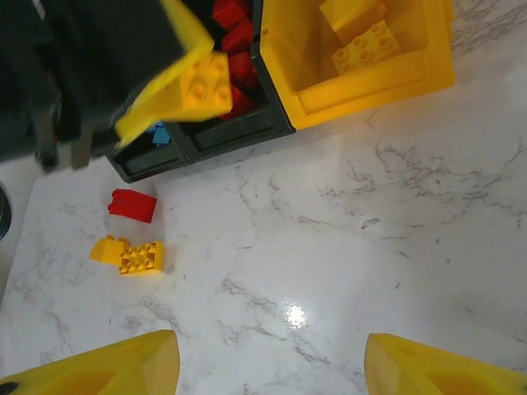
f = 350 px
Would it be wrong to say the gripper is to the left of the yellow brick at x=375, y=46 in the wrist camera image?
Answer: No.
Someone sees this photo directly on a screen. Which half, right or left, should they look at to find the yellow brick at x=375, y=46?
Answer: Right.
